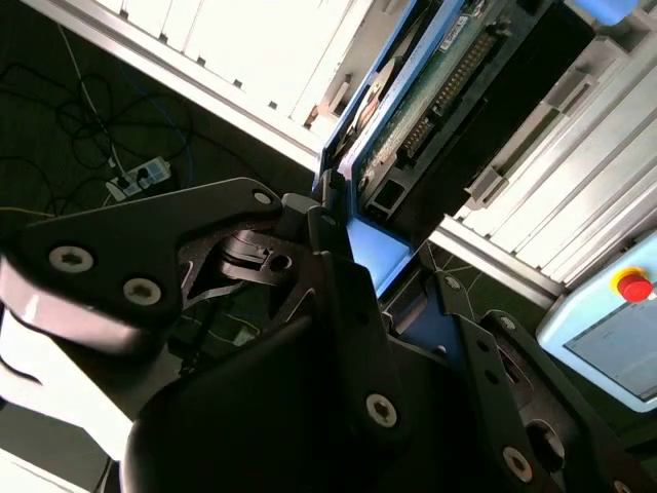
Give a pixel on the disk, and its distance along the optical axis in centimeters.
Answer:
(431, 86), 12.0 centimeters

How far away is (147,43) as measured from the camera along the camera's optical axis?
384mm

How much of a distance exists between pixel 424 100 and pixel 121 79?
1.328 metres

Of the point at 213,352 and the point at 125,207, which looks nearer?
the point at 125,207

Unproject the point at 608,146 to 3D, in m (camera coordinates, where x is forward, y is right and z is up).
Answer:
(0.402, 0.281, 0.098)

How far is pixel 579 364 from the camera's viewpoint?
508 mm

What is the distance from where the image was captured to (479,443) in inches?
2.86

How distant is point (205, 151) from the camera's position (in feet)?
4.232

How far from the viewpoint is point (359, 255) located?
0.137 meters

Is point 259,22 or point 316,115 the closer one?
point 259,22

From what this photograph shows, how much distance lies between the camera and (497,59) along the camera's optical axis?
0.349ft

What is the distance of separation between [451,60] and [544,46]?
2.4 cm

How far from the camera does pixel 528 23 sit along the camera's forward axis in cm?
10.2

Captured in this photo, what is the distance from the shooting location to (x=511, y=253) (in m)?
0.475

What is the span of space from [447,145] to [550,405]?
0.245ft

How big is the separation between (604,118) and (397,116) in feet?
1.172

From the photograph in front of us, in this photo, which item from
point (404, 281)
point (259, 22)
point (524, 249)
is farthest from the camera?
point (524, 249)

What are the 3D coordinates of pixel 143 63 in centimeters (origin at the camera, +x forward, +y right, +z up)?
(39.3, -17.9, 17.7)
